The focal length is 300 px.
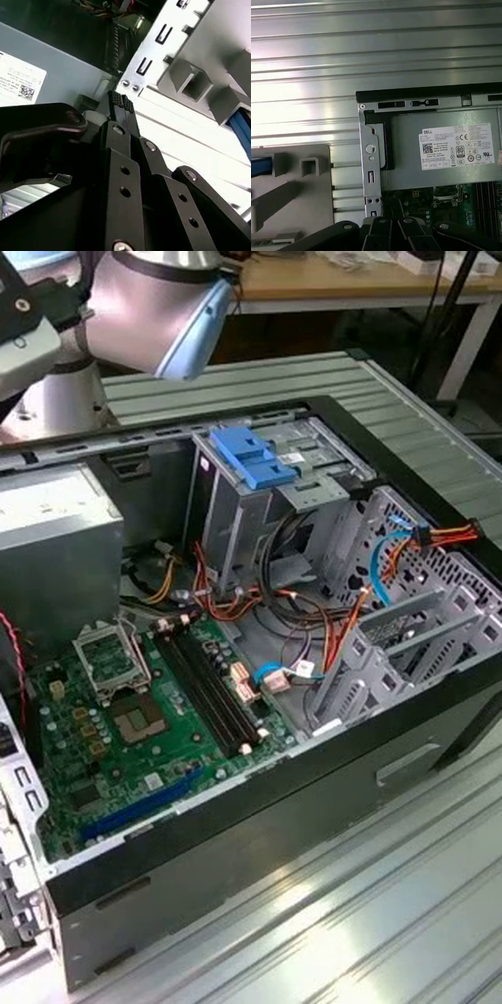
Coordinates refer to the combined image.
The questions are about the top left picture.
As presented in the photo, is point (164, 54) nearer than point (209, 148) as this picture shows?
Yes

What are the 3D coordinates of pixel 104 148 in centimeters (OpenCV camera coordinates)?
(-0.8, 0.8, 10.7)

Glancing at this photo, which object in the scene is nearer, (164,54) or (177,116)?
(164,54)

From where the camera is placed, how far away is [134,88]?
0.625 feet

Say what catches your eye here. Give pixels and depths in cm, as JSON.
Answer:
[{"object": "grey holder block", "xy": [248, 71], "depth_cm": 32.8}]

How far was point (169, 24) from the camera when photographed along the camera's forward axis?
0.169 m

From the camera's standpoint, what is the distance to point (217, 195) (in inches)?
4.63

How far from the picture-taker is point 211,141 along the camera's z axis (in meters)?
0.427

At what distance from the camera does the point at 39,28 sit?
8.07 inches

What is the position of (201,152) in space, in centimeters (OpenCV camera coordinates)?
(10.9, 3.9, 43.8)

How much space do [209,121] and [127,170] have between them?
33.3cm

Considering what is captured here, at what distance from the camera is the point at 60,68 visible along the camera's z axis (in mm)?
197

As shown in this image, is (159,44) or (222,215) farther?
(159,44)

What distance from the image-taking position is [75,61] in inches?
7.68

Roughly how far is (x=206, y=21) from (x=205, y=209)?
27.4 cm

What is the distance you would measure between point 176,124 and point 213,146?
67 mm

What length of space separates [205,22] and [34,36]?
21.6 cm

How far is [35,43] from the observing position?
188 millimetres
